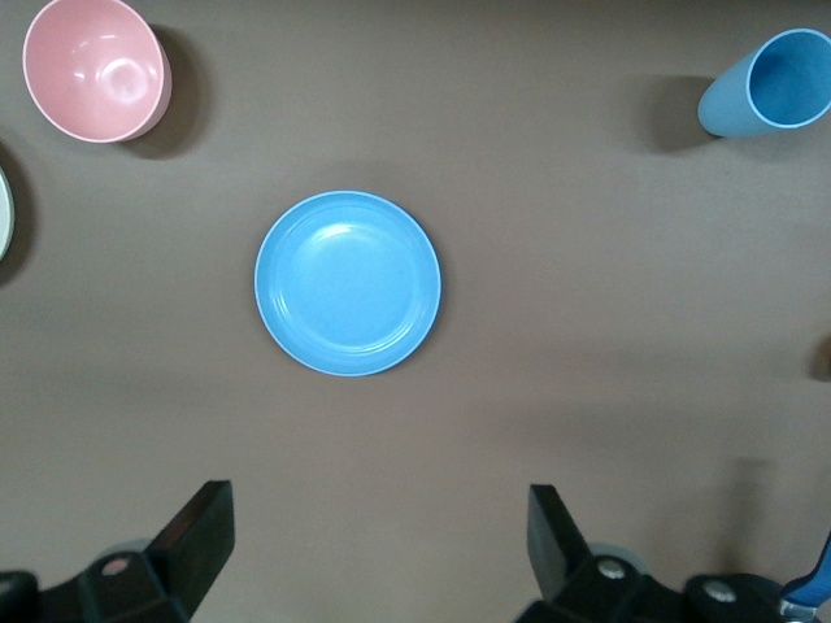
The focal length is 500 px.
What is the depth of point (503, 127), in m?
0.529
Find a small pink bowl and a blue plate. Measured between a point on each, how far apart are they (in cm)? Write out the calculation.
Small pink bowl: pixel (96, 68), depth: about 52.0 cm
Blue plate: pixel (347, 278), depth: about 55.4 cm
Difference in the image plane: about 33.8 cm
Depth difference = 55.4 - 52.0 = 3.4 cm
Straight-line distance = sqrt(difference in the image plane^2 + depth difference^2) = sqrt(33.8^2 + 3.4^2) = 34.0 cm
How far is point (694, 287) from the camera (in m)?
0.548
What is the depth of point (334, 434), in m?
0.587
